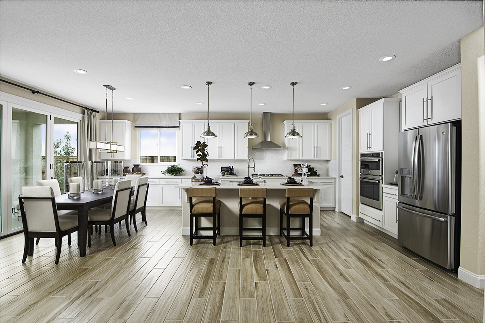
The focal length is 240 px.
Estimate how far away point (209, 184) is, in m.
4.13
